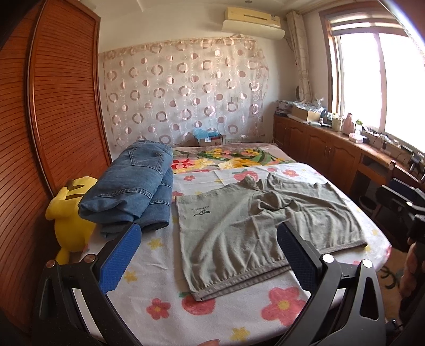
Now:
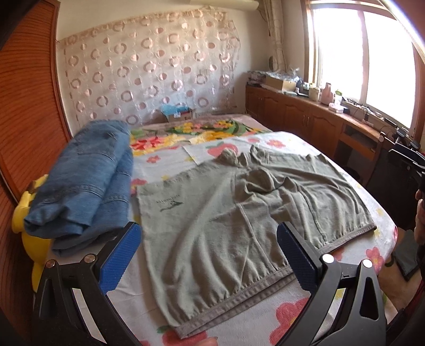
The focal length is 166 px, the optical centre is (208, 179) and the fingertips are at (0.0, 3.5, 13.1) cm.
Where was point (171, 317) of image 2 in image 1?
[192, 285]
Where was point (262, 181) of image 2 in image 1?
[272, 201]
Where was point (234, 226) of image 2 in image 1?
[247, 230]
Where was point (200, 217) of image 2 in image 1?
[223, 221]
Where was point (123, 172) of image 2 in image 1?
[167, 184]
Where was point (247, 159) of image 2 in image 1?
[264, 184]
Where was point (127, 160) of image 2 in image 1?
[169, 176]
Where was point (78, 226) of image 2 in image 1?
[131, 216]
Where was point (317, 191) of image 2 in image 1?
[317, 212]
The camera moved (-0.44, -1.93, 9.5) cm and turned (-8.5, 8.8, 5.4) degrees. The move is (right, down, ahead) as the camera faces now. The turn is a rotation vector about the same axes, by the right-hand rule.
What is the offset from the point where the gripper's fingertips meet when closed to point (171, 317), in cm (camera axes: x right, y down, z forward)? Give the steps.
In image 1: (192, 285)
Lens distortion: too large to triangulate
Depth by eye ≈ 12.7 cm
Right of the camera ≈ -4.0 cm
Down from the camera ≈ 14.6 cm
From the fingertips = (right, down, depth) − fingertips = (-4.0, 14.6, 12.7) − (0.0, 3.5, 13.1) = (-4.0, 11.1, -0.4) cm
Would the fingertips close on that exact spot? no
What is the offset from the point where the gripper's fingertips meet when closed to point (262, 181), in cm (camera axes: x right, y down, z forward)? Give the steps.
In image 1: (272, 201)
Lens distortion: too large to triangulate
Depth by eye ≈ 28.0 cm
Right of the camera ≈ 9.4 cm
Down from the camera ≈ 0.3 cm
From the fingertips = (right, down, depth) − fingertips = (9.4, 0.3, 28.0) − (0.0, 3.5, 13.1) = (9.4, -3.2, 14.9) cm
Would the fingertips close on that exact spot? no
